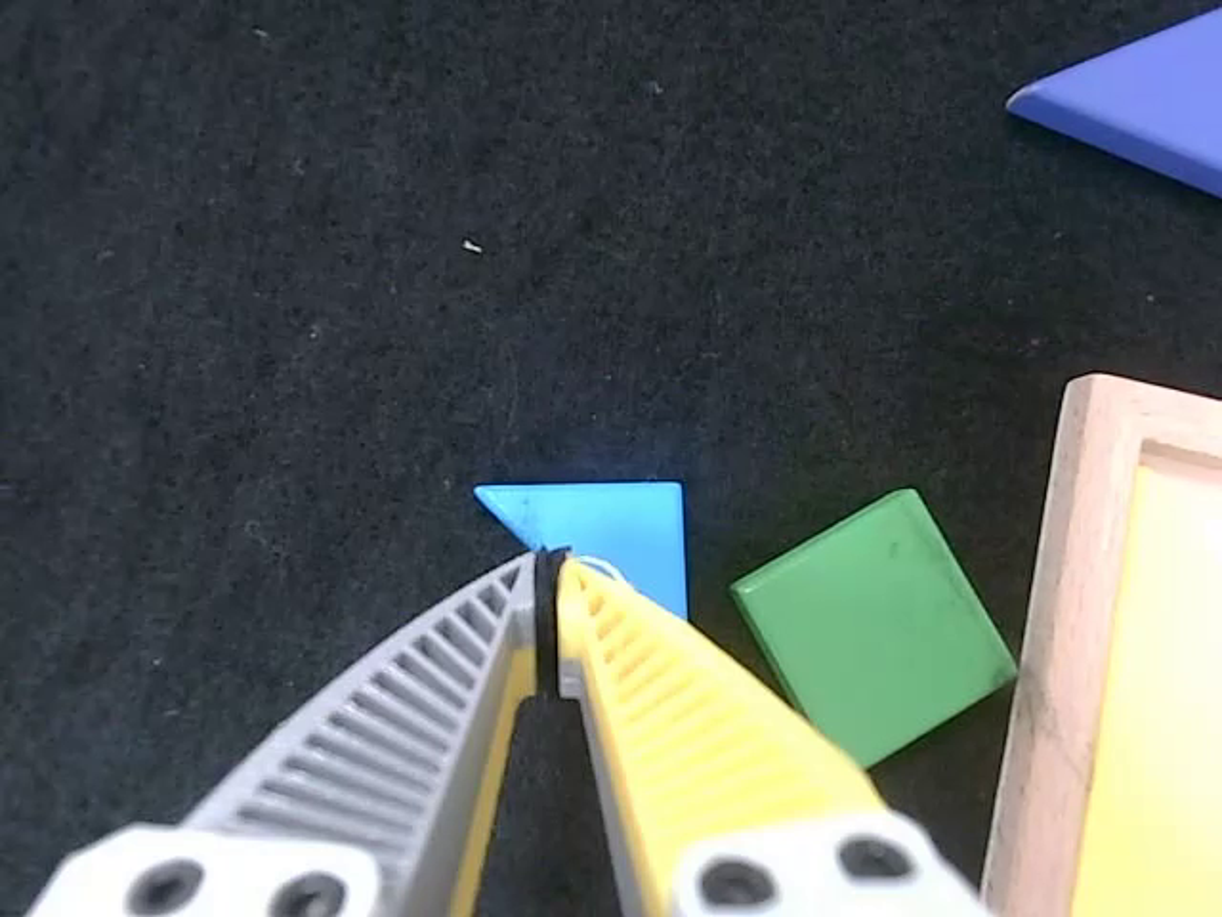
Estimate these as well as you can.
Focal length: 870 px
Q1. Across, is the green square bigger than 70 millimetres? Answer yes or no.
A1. no

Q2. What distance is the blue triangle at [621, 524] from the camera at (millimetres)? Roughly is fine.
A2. 141

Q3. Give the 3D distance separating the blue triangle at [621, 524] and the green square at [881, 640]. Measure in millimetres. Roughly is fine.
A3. 46

